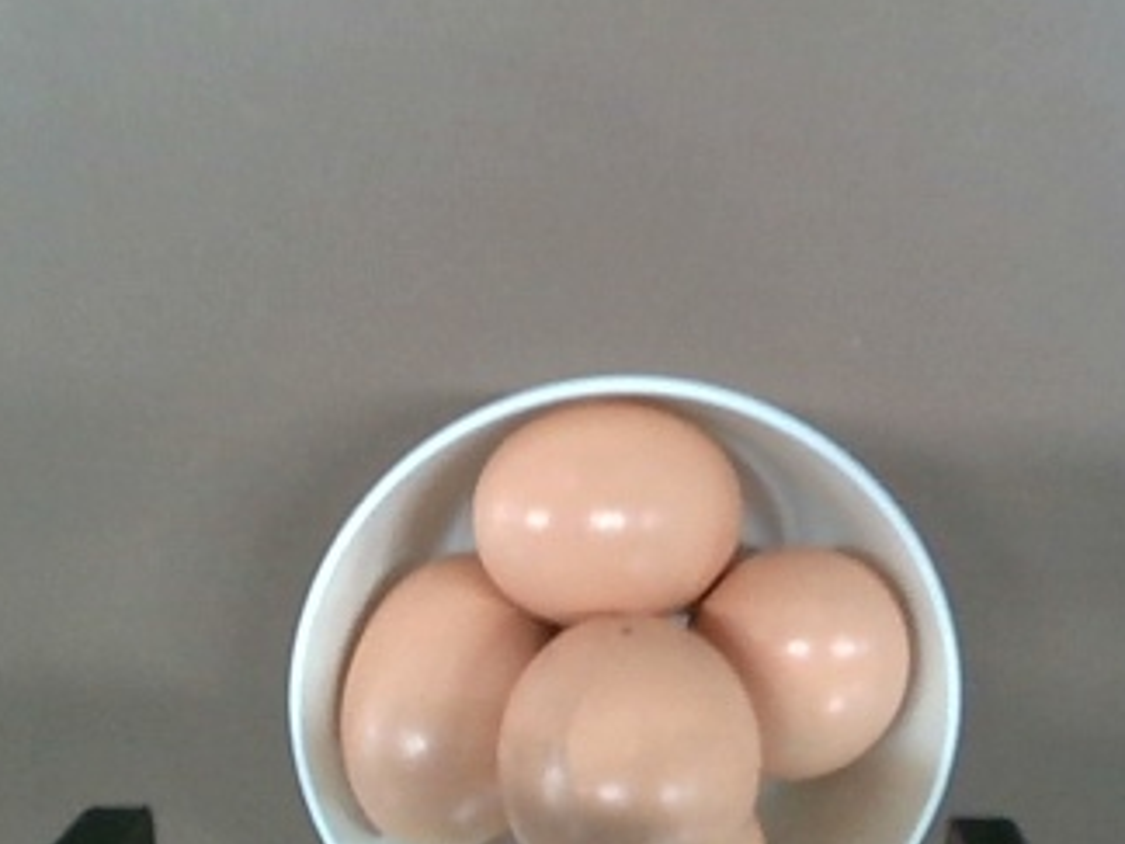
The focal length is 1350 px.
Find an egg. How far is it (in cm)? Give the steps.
Pixel: (609, 505)
Endpoints: (473, 510), (741, 510)
Size in the image = 741 - 473 = 268 px
Real size ≈ 4.9 cm
Depth = focal length × real size / size in the image = 1350 × 4.9 / 268 = 24.7 cm
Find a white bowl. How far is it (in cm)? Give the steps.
Pixel: (845, 828)
Endpoints: (289, 696), (956, 696)
Size in the image = 956 - 289 = 667 px
Real size ≈ 11.9 cm
Depth = focal length × real size / size in the image = 1350 × 11.9 / 667 = 24.1 cm
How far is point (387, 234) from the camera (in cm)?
27.1
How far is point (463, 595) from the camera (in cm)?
24.1
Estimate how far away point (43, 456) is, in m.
0.27
